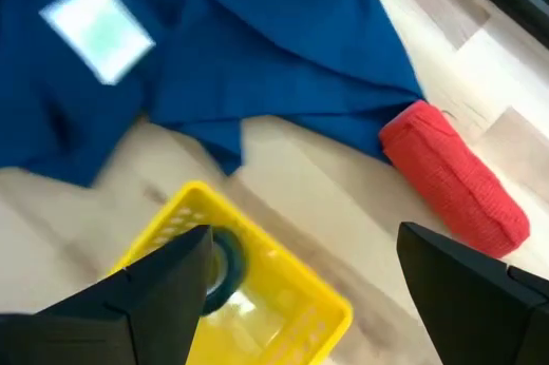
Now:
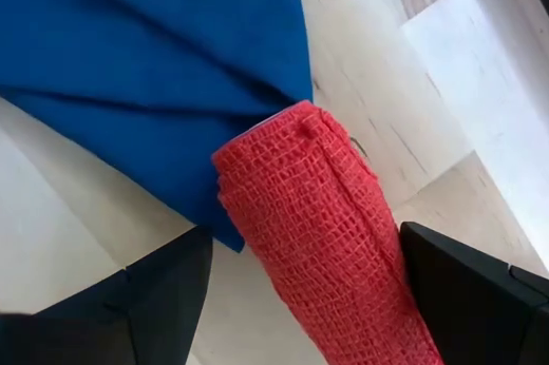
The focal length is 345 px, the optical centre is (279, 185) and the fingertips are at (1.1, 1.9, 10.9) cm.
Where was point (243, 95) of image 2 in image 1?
[391, 97]
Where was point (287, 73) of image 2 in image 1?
[408, 83]
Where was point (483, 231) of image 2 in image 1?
[528, 143]
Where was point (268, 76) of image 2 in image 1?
[402, 86]
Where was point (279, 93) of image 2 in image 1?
[408, 91]
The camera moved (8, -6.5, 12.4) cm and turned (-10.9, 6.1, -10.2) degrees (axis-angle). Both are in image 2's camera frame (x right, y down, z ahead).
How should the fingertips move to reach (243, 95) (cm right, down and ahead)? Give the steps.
Same point in image 1: (391, 97)
Lens distortion: small
With the camera's turn undone = (391, 97) rotated by (10.9, -6.1, 10.2) degrees = (377, 46)
Parallax in x = 377 − 243 = 134 px
Pixels from centre = 377 − 279 = 98 px
Depth = (focal length × move right − pixels from centre × move ahead) ÷ parallax = (345 × 8 − 98 × 12.4) ÷ 134 = (2760 − 1215.2) ÷ 134 = 1544.8 ÷ 134 = 11.5 cm
Right of the camera = (x − centre x) × depth ÷ focal length = (243 − 279) × 11.5 ÷ 345 = -1.2 cm
Down from the camera = (y − centre y) × depth ÷ focal length = (95 − 185) × 11.5 ÷ 345 = -3.0 cm
From the fingertips = (right, down, depth) − fingertips = (-1.2, -3.0, 11.5) − (1.1, 1.9, 10.9) = (-2.3, -4.9, 0.6) cm
Between the fingers? no
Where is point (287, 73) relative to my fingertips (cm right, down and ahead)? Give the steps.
Same point in image 1: (408, 83)
Lens distortion: small
With the camera's turn undone = (408, 83) rotated by (10.9, -6.1, 10.2) degrees = (397, 35)
Parallax in x = 397 − 287 = 110 px
Pixels from centre = 397 − 279 = 118 px
Depth = (focal length × move right − pixels from centre × move ahead) ÷ parallax = (345 × 8 − 118 × 12.4) ÷ 110 = (2760 − 1463.2) ÷ 110 = 1296.8 ÷ 110 = 11.8 cm
Right of the camera = (x − centre x) × depth ÷ focal length = (287 − 279) × 11.8 ÷ 345 = 0.3 cm
Down from the camera = (y − centre y) × depth ÷ focal length = (73 − 185) × 11.8 ÷ 345 = -3.8 cm
From the fingertips = (right, down, depth) − fingertips = (0.3, -3.8, 11.8) − (1.1, 1.9, 10.9) = (-0.8, -5.7, 0.9) cm
Between the fingers? no
